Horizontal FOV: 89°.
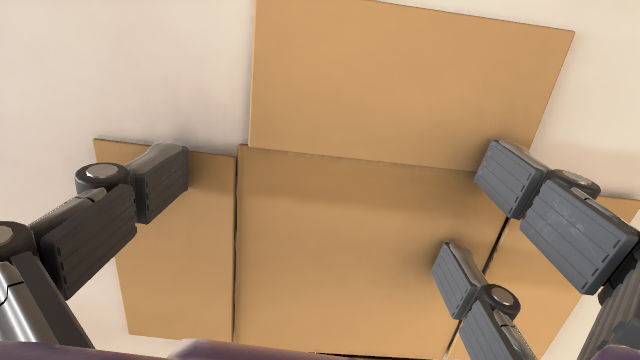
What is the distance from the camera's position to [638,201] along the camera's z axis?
6.06 inches

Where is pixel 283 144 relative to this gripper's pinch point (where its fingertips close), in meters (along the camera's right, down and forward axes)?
(-0.016, -0.019, -0.011)

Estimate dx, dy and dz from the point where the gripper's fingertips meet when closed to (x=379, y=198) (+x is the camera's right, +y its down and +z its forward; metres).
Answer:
(0.026, 0.005, 0.005)

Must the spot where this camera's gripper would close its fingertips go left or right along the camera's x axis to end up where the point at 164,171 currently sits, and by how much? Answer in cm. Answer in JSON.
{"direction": "left", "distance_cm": 5.7}

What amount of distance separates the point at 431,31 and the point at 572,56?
0.059 meters

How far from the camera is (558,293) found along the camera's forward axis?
7.05 inches

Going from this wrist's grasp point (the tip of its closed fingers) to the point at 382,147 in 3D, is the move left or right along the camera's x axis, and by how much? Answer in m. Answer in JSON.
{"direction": "right", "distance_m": 0.025}

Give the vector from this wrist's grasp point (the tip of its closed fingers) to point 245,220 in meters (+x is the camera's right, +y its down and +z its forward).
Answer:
(-0.036, 0.015, 0.008)

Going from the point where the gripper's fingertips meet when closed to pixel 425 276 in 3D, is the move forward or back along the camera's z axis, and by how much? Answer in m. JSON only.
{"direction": "forward", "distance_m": 0.027}

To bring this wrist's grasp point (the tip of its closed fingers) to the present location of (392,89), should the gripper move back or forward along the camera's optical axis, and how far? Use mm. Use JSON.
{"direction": "back", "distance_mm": 18}

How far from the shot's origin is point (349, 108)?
0.131m

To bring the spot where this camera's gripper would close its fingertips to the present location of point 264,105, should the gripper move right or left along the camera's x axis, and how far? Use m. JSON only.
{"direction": "left", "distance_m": 0.023}

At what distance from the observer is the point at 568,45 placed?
0.410 feet

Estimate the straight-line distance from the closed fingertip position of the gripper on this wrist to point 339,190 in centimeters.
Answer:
0.8

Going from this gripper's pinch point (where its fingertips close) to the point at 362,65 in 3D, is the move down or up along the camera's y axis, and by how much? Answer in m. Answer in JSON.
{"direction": "up", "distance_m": 0.048}

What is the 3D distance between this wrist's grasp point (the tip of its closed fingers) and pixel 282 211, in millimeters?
23

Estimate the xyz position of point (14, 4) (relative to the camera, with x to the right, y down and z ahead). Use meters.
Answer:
(-0.108, -0.062, 0.116)

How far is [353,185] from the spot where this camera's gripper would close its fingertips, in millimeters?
14

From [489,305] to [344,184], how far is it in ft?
0.247

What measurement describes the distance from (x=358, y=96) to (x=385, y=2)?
34 millimetres
